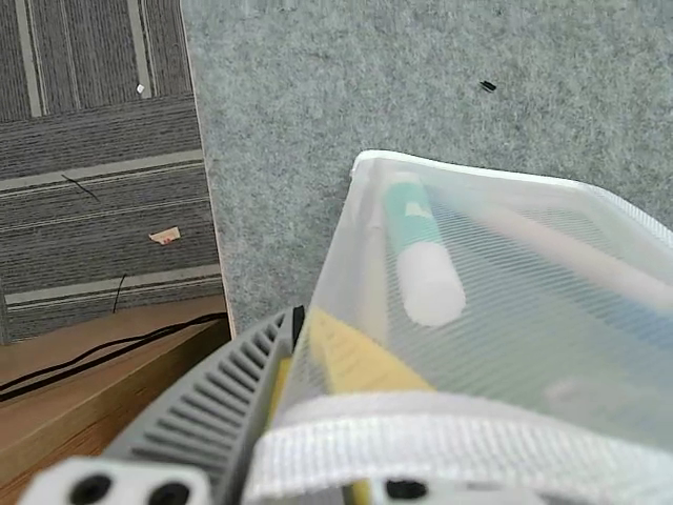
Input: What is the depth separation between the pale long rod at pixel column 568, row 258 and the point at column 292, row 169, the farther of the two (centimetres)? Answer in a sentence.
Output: How much farther the point at column 292, row 169 is than the pale long rod at pixel column 568, row 258 from the camera: 6.2 centimeters.
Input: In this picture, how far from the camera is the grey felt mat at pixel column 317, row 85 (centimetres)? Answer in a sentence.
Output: The distance from the camera to the grey felt mat at pixel column 317, row 85 comes out to 25.3 centimeters.
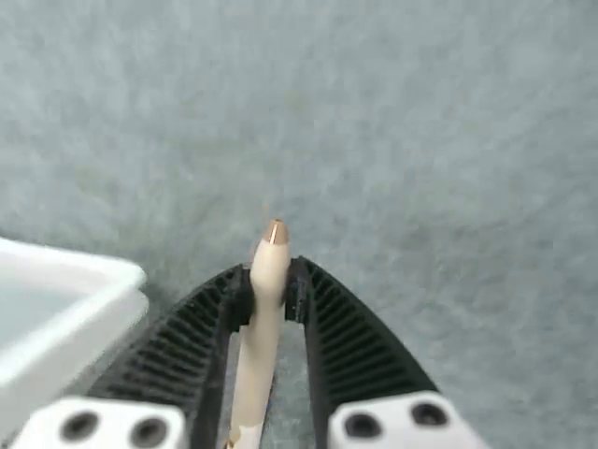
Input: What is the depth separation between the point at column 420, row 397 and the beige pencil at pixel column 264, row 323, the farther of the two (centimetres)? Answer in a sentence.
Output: How much farther the beige pencil at pixel column 264, row 323 is than the point at column 420, row 397 from the camera: 5.7 centimeters.
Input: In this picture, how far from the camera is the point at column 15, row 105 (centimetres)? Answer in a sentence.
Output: The distance from the camera to the point at column 15, row 105 comes out to 21.0 centimeters.
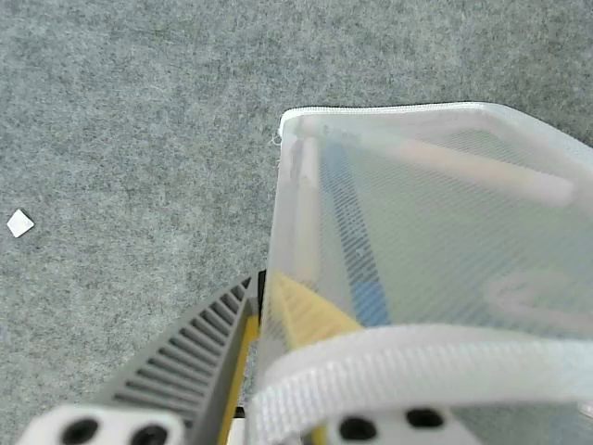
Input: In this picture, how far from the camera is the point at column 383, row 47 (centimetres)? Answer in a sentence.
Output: The distance from the camera to the point at column 383, row 47 comes out to 25.0 centimeters.
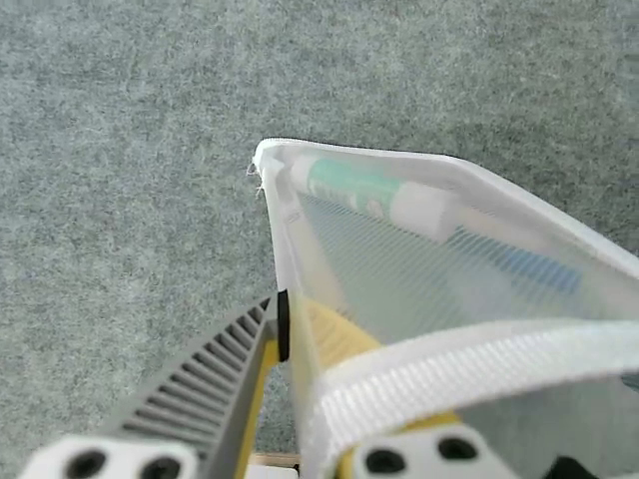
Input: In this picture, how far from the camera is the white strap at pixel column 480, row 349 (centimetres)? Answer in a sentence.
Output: The distance from the camera to the white strap at pixel column 480, row 349 comes out to 9.9 centimeters.
